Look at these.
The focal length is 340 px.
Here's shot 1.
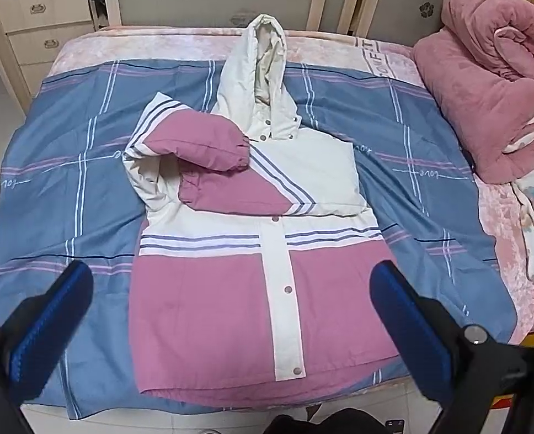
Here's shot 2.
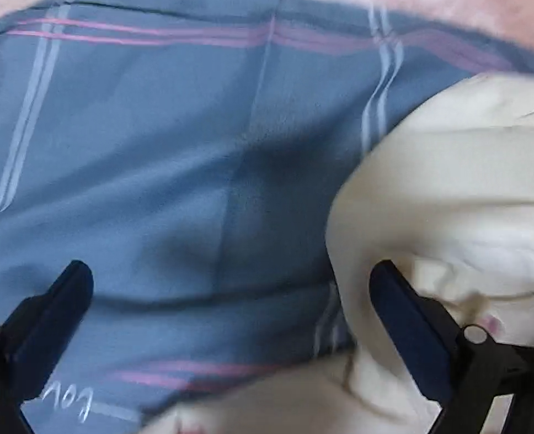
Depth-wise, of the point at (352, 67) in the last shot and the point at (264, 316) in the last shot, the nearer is the point at (264, 316) in the last shot.
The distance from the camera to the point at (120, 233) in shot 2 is 0.209 meters.
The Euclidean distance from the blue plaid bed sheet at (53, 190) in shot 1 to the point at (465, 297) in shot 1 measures 1.014 meters.
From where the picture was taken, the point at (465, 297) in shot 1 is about 0.710 meters away.
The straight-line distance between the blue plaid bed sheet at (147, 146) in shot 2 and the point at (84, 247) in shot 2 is 0.083 meters.
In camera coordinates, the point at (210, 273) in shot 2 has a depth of 0.208 meters.
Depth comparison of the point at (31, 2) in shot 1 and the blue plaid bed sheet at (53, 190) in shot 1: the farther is the point at (31, 2) in shot 1.
